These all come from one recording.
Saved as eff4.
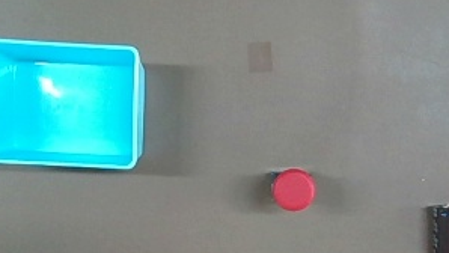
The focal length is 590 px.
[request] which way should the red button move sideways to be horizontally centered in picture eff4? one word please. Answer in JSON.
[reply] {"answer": "left"}
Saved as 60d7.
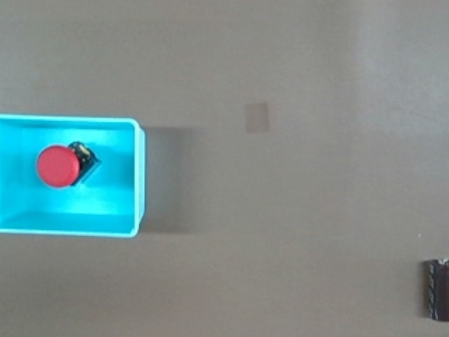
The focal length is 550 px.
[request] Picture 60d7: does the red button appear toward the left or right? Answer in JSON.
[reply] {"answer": "left"}
